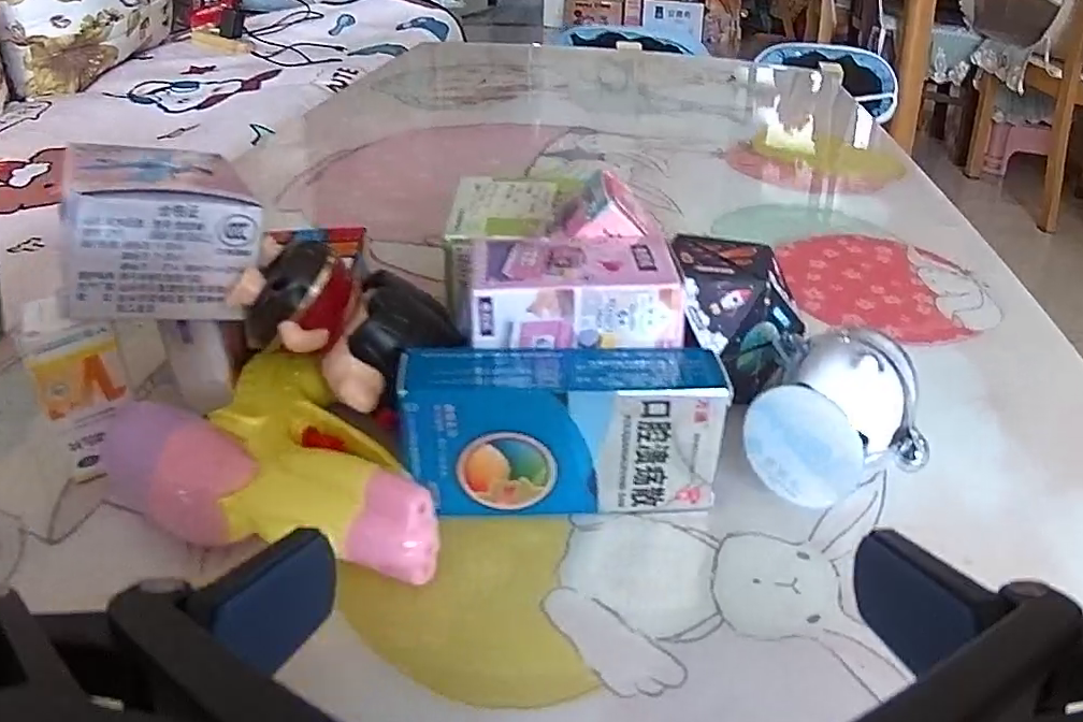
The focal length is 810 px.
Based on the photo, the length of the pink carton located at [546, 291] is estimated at 6.9 cm.
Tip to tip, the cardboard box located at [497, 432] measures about 10.2 cm.
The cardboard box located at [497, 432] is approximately 5.2 cm in width.
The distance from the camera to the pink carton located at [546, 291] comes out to 25.8 cm.
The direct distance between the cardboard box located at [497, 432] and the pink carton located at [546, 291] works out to 4.8 cm.
